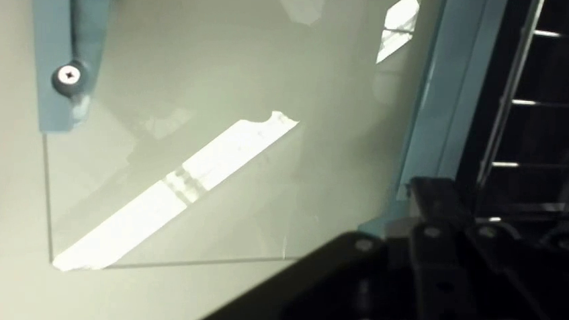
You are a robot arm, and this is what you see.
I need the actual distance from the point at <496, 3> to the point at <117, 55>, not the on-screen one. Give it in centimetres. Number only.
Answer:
14.8
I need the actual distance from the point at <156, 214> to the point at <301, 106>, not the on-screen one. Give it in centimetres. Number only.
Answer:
8.5
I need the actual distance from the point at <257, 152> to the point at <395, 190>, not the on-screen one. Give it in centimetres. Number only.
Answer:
6.8
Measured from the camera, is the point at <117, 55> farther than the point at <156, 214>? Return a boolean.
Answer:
False
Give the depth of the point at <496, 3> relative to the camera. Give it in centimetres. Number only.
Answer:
17.4
